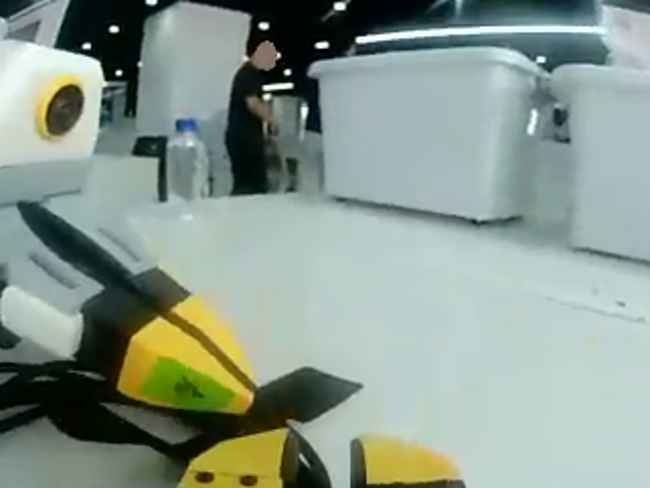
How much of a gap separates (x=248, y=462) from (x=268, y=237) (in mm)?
416

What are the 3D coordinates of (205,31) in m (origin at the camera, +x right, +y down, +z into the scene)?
(-1.433, -2.502, 4.483)

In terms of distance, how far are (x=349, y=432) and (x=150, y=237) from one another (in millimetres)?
380

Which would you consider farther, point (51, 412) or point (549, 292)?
point (549, 292)

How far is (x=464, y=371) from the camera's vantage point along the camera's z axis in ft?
0.69

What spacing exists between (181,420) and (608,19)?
2.048ft

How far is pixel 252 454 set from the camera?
0.304 feet

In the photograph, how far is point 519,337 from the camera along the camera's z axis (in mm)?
250

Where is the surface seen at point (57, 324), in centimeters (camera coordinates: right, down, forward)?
(-9.0, 2.8, 12.3)

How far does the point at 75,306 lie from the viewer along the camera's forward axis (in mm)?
130

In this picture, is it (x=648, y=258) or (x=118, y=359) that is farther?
(x=648, y=258)

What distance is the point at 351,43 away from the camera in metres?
4.54

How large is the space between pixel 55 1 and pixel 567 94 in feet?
3.11

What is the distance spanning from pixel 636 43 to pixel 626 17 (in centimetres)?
3.9

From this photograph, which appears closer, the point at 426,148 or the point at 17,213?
the point at 17,213

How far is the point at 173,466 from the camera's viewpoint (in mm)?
130

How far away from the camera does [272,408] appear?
172mm

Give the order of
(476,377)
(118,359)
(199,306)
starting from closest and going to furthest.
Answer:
(118,359), (199,306), (476,377)

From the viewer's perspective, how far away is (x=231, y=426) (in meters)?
0.15

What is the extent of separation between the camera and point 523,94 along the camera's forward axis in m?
0.61

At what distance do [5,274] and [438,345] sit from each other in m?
0.22

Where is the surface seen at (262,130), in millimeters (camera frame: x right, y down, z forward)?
(-499, -894, 3279)

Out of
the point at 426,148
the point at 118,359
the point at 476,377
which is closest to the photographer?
the point at 118,359
